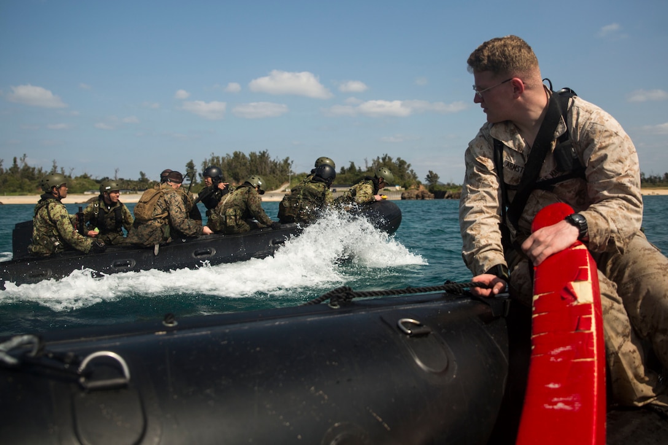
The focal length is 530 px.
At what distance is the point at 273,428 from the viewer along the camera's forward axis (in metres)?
1.72

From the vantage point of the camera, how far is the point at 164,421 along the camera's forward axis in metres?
1.61

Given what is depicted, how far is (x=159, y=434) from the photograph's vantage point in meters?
1.58

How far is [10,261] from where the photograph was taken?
8.54 metres

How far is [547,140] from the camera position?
280cm

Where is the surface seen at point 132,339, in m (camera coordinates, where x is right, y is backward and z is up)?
(-0.73, -1.92, -0.43)

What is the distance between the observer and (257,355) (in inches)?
74.9

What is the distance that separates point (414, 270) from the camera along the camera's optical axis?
1016 centimetres

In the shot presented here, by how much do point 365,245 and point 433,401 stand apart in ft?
31.7

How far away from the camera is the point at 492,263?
9.10ft

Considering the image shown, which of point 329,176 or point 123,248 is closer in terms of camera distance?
point 123,248

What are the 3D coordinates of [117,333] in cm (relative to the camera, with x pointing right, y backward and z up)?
(-83, -203, -43)

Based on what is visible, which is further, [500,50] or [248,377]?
[500,50]

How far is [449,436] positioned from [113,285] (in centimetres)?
749

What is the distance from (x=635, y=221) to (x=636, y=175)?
257 millimetres

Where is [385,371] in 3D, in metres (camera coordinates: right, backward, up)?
(0.19, -2.00, -0.56)

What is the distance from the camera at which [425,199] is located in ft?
225

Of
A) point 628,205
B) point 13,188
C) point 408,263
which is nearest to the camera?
point 628,205

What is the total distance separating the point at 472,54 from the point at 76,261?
26.1 ft

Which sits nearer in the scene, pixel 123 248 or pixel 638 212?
pixel 638 212

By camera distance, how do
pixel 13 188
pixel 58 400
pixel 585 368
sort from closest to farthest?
pixel 58 400, pixel 585 368, pixel 13 188

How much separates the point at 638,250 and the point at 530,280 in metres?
0.57

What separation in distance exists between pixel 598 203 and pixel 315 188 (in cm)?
946
